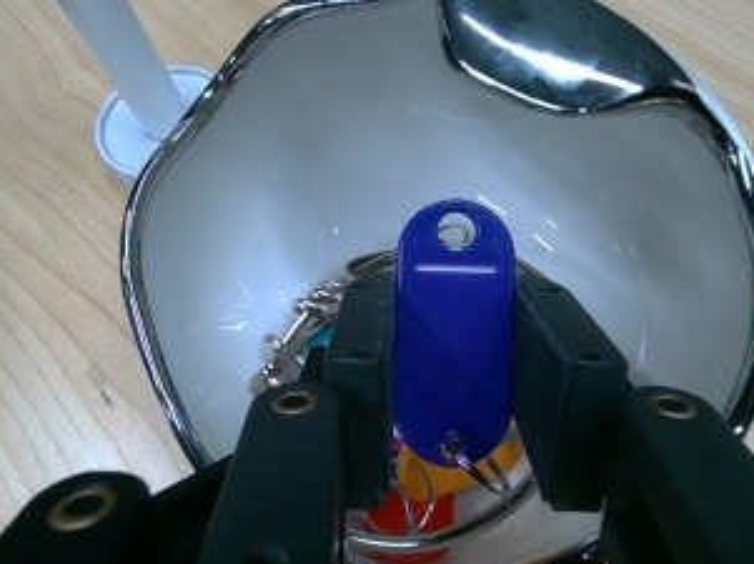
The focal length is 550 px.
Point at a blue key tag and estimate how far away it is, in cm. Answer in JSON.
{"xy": [454, 299], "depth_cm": 10.1}
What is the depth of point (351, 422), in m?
0.08
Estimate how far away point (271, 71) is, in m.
0.13
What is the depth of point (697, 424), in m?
0.07
